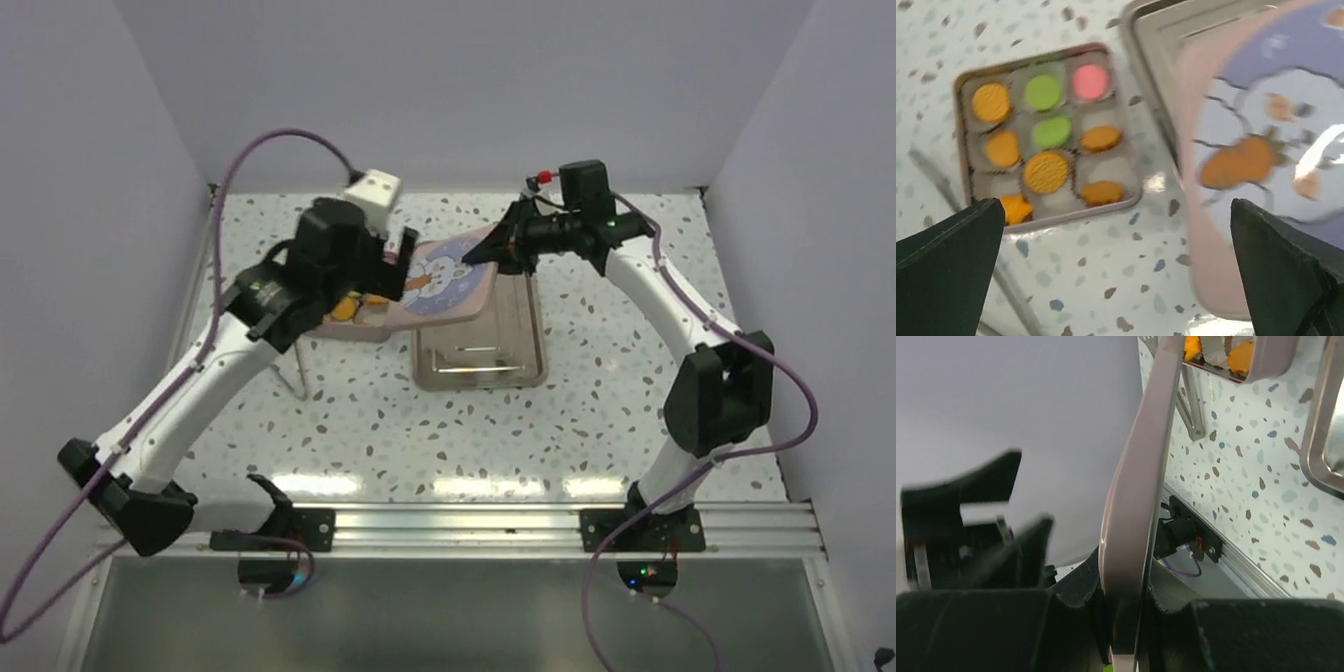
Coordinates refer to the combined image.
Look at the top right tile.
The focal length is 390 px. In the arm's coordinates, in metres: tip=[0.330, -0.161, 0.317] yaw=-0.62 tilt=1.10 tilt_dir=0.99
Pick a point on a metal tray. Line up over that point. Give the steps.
Metal tray: pixel (1231, 7)
Going straight down, the gripper lands at: (1146, 232)
Error right in the image ≈ 0.109 m
Error up in the image ≈ 0.276 m
Image right, in the arm's axes = (cos(yaw), sin(yaw)) = (cos(-0.62), sin(-0.62)) = (0.814, -0.581)
Image up, in the arm's axes = (-sin(yaw), cos(yaw)) = (0.581, 0.814)
Move = error right × image right + error up × image up = 0.109 × (0.814, -0.581) + 0.276 × (0.581, 0.814) = (0.249, 0.161) m
New position = tip + move = (0.330, -0.161) + (0.249, 0.161) = (0.579, 0.000) m
Distance to move = √(0.249² + 0.161²) = 0.297 m
Lined up before moving (within 0.02 m)? 0.297 ≥ 0.02, so no
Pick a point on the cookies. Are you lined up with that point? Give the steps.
Cookies: pixel (1047, 171)
Going straight down, the gripper lands at: (1146, 232)
Error right in the image ≈ -0.107 m
Error up in the image ≈ 0.064 m
Image right, in the arm's axes = (cos(yaw), sin(yaw)) = (cos(-0.62), sin(-0.62)) = (0.814, -0.581)
Image up, in the arm's axes = (-sin(yaw), cos(yaw)) = (0.581, 0.814)
Move = error right × image right + error up × image up = -0.107 × (0.814, -0.581) + 0.064 × (0.581, 0.814) = (-0.050, 0.114) m
New position = tip + move = (0.330, -0.161) + (-0.050, 0.114) = (0.280, -0.047) m
Distance to move = √((-0.050)² + 0.114²) = 0.124 m
Lined up (within 0.02 m)? 0.124 ≥ 0.02, so no
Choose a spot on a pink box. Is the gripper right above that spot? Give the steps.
Pink box: pixel (960, 139)
Going straight down, the gripper lands at: (1146, 232)
Error right in the image ≈ -0.201 m
Error up in the image ≈ 0.099 m
Image right, in the arm's axes = (cos(yaw), sin(yaw)) = (cos(-0.62), sin(-0.62)) = (0.814, -0.581)
Image up, in the arm's axes = (-sin(yaw), cos(yaw)) = (0.581, 0.814)
Move = error right × image right + error up × image up = -0.201 × (0.814, -0.581) + 0.099 × (0.581, 0.814) = (-0.106, 0.197) m
New position = tip + move = (0.330, -0.161) + (-0.106, 0.197) = (0.224, 0.036) m
Distance to move = √((-0.106)² + 0.197²) = 0.224 m
Lined up (within 0.02 m)? 0.224 ≥ 0.02, so no
